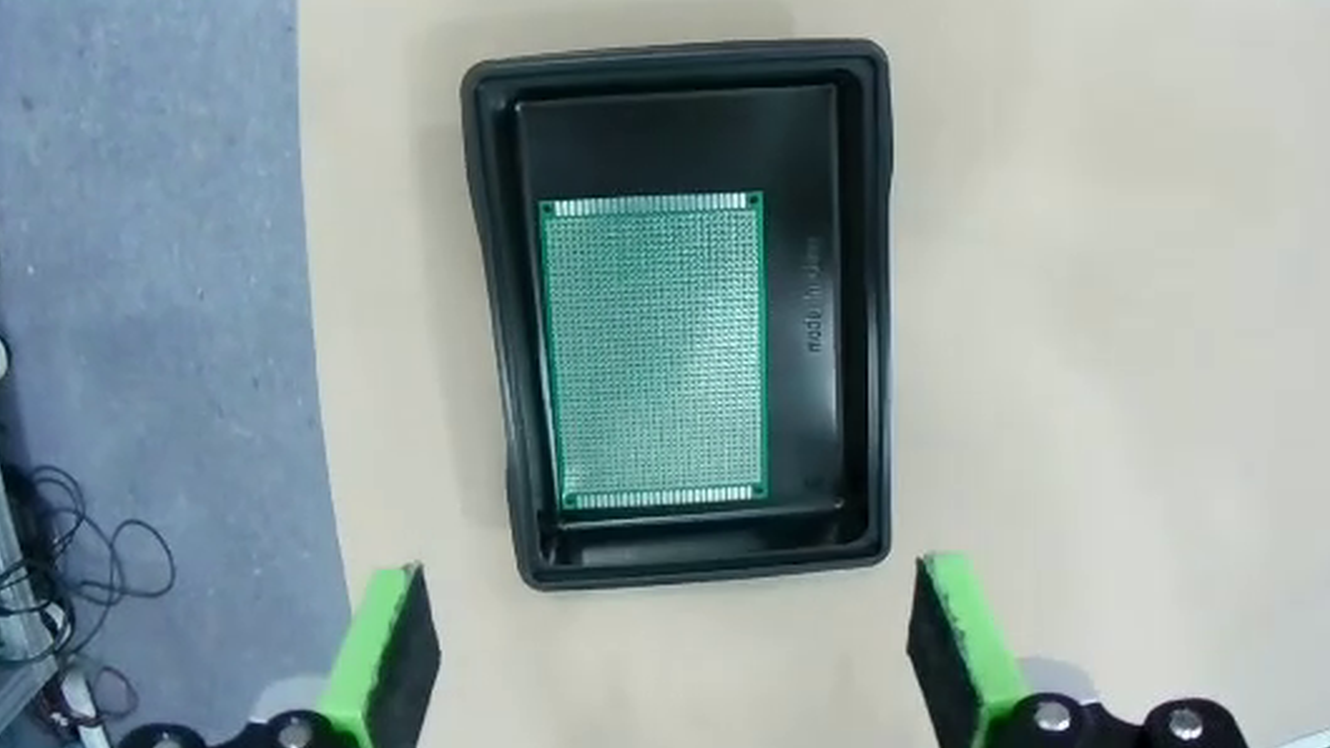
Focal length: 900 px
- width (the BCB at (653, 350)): 8.2 cm
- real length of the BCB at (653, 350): 11.8 cm
